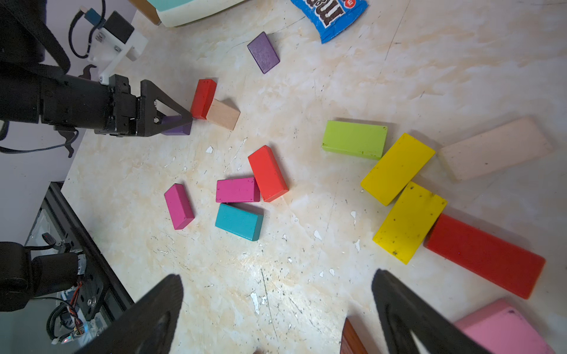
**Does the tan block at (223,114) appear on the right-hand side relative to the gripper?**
no

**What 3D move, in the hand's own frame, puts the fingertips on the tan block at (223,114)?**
left: 7.9 cm, then up: 2.7 cm, then forward: 23.0 cm

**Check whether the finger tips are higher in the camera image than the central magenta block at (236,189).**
no

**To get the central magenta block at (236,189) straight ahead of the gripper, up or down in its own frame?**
down

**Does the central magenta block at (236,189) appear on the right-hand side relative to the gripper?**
no

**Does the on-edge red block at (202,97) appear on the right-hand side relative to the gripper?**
no

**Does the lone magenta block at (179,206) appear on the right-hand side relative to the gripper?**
no

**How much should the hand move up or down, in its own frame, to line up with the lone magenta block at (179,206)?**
down: 9.0 cm

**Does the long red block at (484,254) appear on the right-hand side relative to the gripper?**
yes

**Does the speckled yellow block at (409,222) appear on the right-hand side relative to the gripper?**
yes

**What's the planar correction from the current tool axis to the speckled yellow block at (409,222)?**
right: 11.4 cm, then down: 2.6 cm

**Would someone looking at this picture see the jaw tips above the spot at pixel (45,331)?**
yes

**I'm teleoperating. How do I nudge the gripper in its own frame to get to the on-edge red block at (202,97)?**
left: 12.1 cm, then up: 4.2 cm, then forward: 27.0 cm

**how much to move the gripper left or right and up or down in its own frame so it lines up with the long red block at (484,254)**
right: 15.4 cm, then down: 3.1 cm

